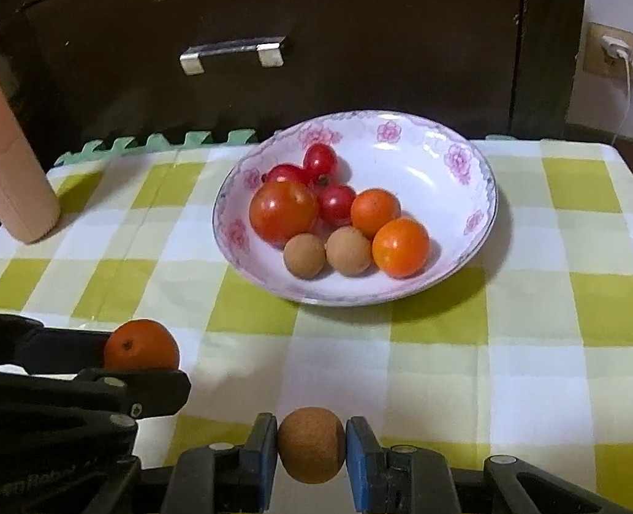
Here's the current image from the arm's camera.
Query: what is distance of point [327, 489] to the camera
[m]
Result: 0.200 m
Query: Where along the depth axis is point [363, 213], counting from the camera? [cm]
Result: 27.8 cm
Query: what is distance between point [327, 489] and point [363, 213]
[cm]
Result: 16.0 cm
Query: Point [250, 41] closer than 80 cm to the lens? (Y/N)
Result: Y
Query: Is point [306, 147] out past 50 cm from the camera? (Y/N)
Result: N
